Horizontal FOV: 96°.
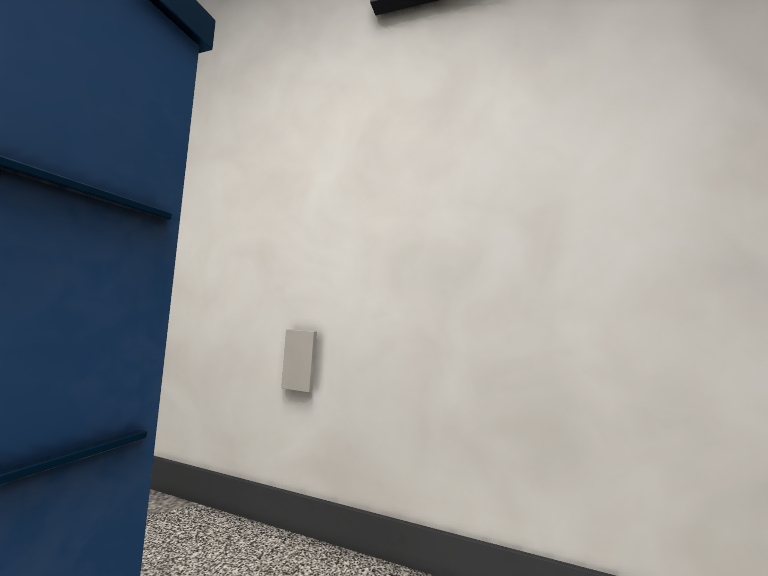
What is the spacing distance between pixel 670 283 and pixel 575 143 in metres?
0.494

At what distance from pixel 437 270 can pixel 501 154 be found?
17.18 inches

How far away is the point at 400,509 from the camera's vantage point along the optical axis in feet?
3.740

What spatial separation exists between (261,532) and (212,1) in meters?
2.316

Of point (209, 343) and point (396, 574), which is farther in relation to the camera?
point (209, 343)

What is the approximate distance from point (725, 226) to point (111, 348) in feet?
4.422

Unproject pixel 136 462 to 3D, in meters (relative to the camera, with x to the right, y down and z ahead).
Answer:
(-0.256, 0.181, 0.358)

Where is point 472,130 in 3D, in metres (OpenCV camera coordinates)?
(0.303, -0.540, 1.186)

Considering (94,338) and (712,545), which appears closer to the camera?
(94,338)

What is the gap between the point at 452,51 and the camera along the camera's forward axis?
123.8cm

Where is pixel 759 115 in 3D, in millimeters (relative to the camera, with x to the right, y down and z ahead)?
(1014, -466, 935)

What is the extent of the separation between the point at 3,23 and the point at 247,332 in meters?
1.242

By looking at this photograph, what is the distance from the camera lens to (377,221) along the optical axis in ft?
4.160

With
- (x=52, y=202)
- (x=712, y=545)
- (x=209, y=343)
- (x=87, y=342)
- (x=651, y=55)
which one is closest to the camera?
(x=52, y=202)

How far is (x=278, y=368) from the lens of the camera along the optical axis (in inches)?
52.86

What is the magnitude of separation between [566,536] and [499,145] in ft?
3.937

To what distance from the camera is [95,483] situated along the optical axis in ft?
1.058

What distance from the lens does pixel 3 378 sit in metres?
0.261

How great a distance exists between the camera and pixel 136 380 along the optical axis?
0.356 meters

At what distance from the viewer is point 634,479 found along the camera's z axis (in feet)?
3.102

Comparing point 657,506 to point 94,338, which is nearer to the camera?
point 94,338

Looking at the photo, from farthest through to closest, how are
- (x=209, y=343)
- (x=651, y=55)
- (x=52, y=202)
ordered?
(x=209, y=343), (x=651, y=55), (x=52, y=202)

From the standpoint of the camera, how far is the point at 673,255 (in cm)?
96.6
